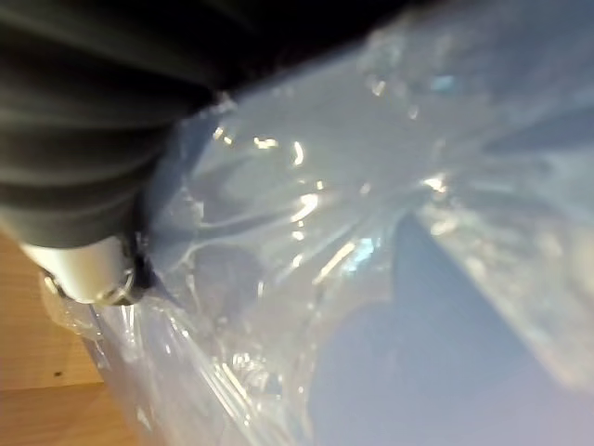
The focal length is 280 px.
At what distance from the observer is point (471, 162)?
6.7 cm

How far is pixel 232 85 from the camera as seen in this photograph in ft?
0.26

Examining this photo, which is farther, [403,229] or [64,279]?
[64,279]

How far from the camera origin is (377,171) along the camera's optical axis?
2.96 inches

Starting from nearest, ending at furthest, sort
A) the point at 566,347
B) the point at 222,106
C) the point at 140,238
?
the point at 566,347
the point at 222,106
the point at 140,238

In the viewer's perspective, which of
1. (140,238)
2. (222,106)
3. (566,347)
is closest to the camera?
(566,347)

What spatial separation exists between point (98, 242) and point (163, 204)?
2.4cm

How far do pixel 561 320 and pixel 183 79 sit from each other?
0.11 m

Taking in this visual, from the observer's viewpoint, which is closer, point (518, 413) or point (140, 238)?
point (518, 413)

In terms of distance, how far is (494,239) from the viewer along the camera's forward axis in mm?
67

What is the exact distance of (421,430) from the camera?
0.266 feet

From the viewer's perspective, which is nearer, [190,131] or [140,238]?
[190,131]

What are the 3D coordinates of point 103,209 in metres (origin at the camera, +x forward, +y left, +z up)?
(0.086, 0.057, 0.007)

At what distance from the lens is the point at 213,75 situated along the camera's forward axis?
0.07 m

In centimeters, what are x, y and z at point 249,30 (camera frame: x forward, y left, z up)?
(6.7, 1.0, 4.8)

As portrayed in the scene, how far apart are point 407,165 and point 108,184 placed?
8.1 cm

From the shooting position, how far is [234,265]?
10.2 cm

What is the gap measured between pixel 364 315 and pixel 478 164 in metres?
0.05

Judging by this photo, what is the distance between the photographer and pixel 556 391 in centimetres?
6.5

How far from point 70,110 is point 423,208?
85 mm

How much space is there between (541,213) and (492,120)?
0.02m

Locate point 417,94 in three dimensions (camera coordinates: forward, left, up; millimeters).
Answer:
(68, -31, 33)

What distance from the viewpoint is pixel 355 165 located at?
77 mm
